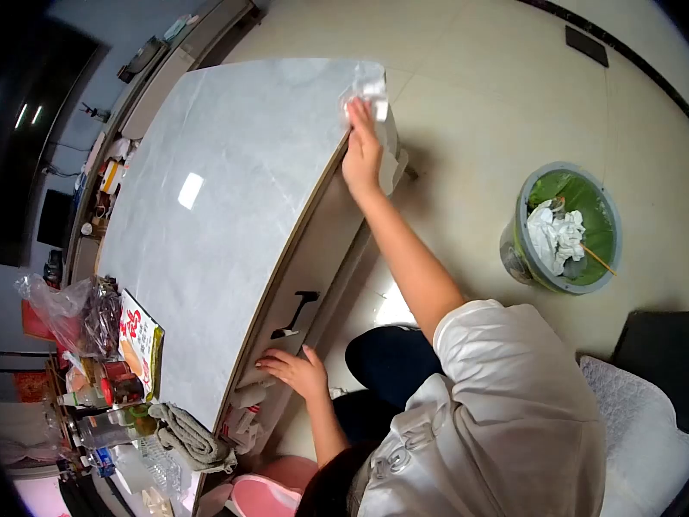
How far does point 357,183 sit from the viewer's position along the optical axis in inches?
13.50

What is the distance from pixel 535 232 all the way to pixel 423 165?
435 millimetres

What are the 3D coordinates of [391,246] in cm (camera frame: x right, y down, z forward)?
(6.2, -1.6, 34.7)

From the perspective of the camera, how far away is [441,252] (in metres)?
0.75

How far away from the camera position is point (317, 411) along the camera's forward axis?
15.94 inches

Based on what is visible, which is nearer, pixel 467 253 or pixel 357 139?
pixel 357 139

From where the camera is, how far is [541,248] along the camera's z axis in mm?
463

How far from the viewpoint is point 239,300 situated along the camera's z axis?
1.175 feet

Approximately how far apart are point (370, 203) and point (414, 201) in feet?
1.60

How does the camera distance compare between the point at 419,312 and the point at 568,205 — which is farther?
the point at 568,205

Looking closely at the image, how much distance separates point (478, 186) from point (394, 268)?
1.731 ft

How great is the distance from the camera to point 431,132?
2.466 ft

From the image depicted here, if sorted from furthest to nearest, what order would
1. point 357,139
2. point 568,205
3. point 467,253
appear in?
point 467,253, point 568,205, point 357,139

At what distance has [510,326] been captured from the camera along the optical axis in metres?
0.21

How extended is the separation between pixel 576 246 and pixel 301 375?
637 mm

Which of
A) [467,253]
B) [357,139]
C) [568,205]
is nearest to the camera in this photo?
[357,139]

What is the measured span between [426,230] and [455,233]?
3.56 inches

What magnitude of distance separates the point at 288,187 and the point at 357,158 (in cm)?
10.2

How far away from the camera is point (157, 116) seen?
0.61 m

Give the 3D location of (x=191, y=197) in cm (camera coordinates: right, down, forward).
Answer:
(-29.3, -11.8, 43.5)

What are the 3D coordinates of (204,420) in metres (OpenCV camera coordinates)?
(-0.260, 0.290, 0.365)

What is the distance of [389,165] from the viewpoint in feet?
1.60
